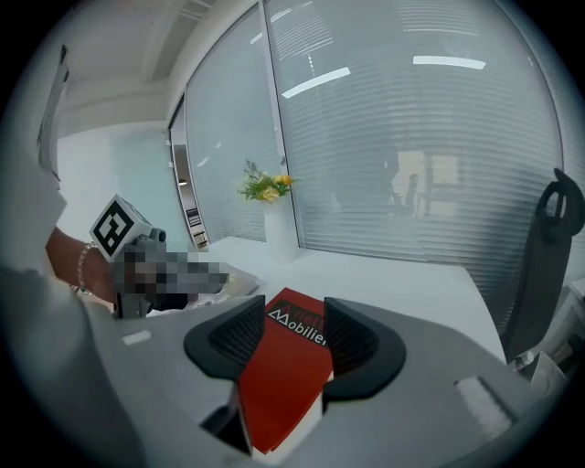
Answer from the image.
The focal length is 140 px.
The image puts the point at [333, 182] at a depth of 18 inches.
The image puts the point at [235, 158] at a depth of 27 inches.
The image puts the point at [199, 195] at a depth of 43 inches.
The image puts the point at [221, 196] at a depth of 34 inches.
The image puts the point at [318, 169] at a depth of 18 inches.
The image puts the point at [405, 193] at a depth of 13 inches.
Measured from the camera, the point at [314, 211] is 21 inches away.
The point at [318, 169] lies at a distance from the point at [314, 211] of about 6 inches.
